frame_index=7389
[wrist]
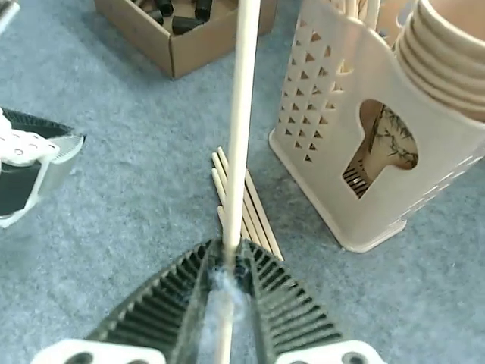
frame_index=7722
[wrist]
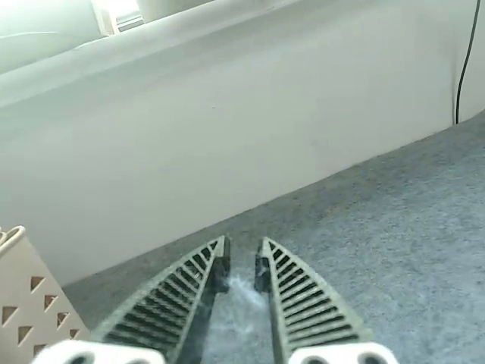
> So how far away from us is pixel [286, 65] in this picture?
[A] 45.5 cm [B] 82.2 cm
A
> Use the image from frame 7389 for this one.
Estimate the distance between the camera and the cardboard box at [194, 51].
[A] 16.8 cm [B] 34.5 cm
B
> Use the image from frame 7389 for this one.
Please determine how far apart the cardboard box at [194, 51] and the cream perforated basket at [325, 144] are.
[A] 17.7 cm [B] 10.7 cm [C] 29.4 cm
A
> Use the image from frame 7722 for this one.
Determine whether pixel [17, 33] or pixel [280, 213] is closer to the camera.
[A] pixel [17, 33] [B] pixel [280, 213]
A
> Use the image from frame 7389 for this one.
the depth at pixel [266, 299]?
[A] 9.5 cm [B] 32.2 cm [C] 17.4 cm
A
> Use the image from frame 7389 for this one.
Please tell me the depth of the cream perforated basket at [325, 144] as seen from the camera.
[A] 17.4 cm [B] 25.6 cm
B
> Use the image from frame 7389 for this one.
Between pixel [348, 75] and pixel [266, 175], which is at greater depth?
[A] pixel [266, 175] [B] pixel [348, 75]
A
